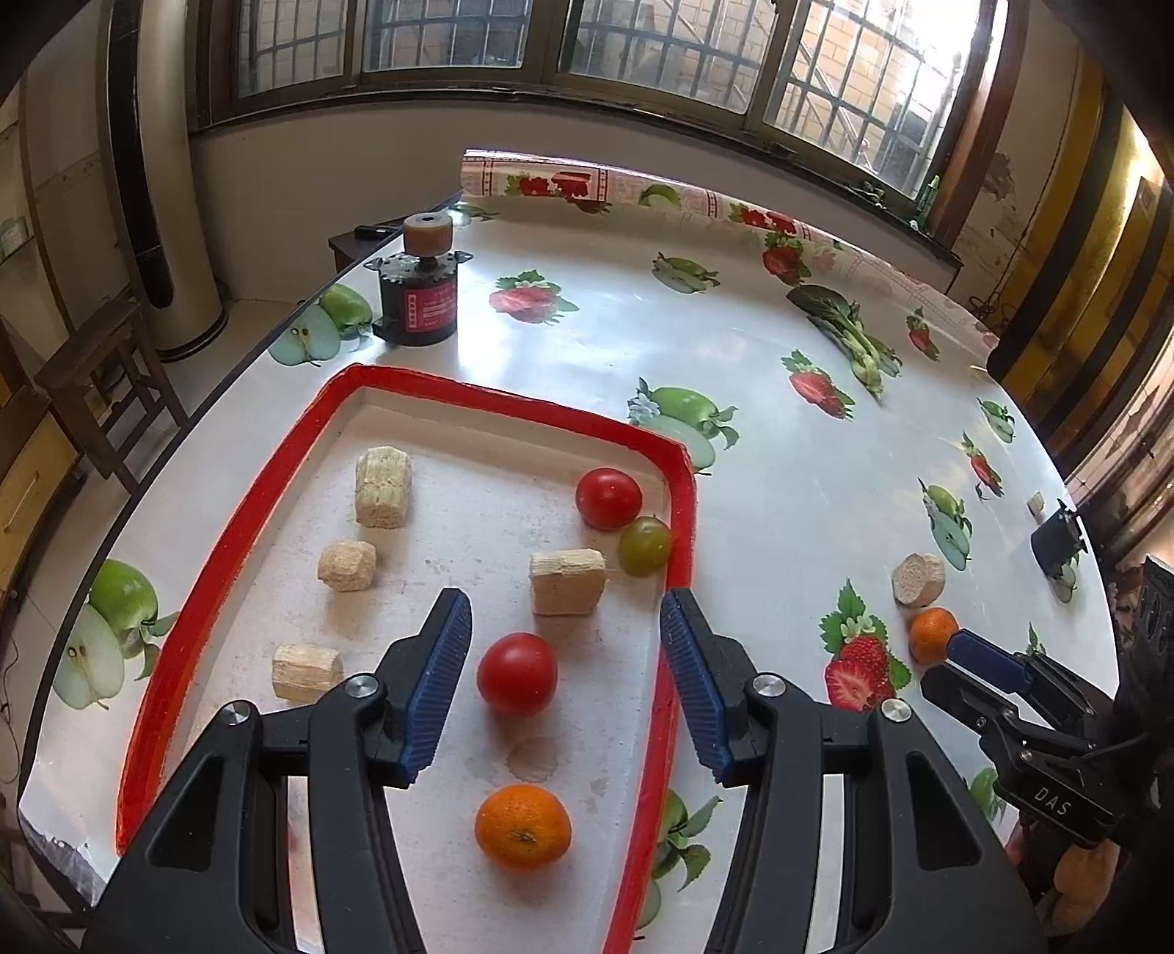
(1) From the camera's view, which side of the green grape at (644, 544) should I push, left or right, to slide it away from the black jar?
Solution: Left
(2) If this photo were rotated 180 degrees, which side of the black jar would the green grape at (644, 544) be on: left or right?
Solution: Left
(3) Which is nearer to bumping into the top border of the picture: the green grape at (644, 544) or the black jar?
Solution: The black jar
